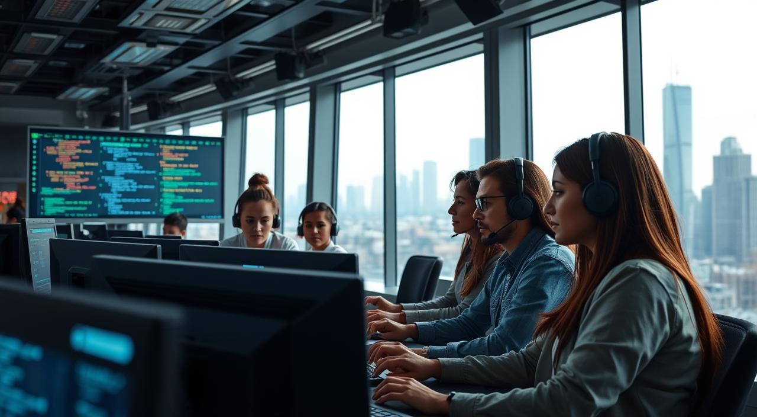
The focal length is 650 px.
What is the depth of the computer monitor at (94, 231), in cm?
452.0
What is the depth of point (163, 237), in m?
2.682
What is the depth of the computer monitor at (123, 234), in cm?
454.5
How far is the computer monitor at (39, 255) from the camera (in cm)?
236.7
